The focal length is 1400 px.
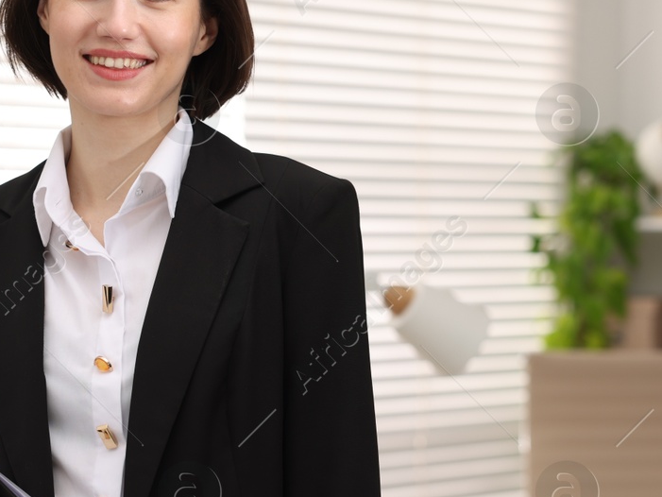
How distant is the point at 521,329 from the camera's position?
4941mm

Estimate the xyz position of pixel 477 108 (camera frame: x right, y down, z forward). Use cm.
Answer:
(50, -48, 480)

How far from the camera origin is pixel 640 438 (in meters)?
3.53

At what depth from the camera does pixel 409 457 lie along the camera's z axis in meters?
4.51

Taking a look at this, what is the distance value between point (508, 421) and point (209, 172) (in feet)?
11.6

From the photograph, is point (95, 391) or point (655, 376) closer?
point (95, 391)

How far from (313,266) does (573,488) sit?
2.25 m

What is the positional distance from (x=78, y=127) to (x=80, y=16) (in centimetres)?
13

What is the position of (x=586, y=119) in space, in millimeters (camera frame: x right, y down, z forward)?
(940, -473, 5130)

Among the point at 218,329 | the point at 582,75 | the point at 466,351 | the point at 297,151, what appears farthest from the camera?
the point at 582,75

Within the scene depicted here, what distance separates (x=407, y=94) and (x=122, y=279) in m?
3.26

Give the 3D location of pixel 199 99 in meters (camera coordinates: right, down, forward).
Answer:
(-0.15, -0.17, 1.59)

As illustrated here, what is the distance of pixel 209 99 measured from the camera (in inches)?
63.0

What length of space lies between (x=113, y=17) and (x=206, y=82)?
8.0 inches

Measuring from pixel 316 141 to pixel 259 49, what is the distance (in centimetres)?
35

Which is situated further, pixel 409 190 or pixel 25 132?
pixel 409 190

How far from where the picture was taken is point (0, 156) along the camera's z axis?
11.7ft

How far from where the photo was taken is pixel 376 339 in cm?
448

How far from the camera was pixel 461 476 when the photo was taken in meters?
4.69

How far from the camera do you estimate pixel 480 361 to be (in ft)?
15.8

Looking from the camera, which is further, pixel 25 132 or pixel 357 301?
pixel 25 132

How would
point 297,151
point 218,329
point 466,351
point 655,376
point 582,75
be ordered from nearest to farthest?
point 218,329 < point 466,351 < point 655,376 < point 297,151 < point 582,75

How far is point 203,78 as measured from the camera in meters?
1.59
